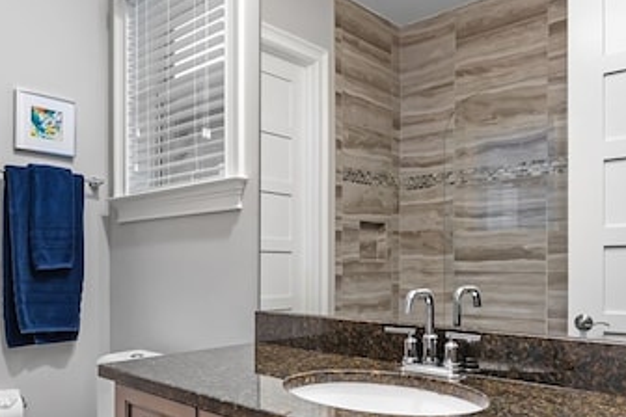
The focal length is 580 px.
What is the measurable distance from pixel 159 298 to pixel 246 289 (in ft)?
1.61

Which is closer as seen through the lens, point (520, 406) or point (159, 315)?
point (520, 406)

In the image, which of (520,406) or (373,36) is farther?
(373,36)

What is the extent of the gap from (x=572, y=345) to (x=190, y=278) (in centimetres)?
132

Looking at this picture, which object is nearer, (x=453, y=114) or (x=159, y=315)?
(x=453, y=114)

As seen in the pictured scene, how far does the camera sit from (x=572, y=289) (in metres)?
1.27

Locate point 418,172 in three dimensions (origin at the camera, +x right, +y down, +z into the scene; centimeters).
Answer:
(26, -9, 154)

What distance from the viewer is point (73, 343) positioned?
2315 mm

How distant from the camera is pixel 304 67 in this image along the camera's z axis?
184 cm

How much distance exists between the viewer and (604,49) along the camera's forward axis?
1.28 meters

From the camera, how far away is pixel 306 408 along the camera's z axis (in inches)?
38.6

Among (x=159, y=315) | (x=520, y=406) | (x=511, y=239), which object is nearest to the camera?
(x=520, y=406)

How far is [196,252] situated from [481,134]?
3.58ft

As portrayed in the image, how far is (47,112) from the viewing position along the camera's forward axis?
229cm

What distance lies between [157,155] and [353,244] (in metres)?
1.01

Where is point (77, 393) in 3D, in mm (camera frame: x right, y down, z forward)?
(-997, 782, 2299)

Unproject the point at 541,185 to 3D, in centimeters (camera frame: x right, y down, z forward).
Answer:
(49, -4, 134)

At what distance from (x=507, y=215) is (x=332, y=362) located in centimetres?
56

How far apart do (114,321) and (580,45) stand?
198 cm

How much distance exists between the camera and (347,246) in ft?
5.49

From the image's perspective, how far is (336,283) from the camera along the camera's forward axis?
5.53ft

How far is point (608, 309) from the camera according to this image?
1.22 m

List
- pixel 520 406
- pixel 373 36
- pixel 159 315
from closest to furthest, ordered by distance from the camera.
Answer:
pixel 520 406
pixel 373 36
pixel 159 315
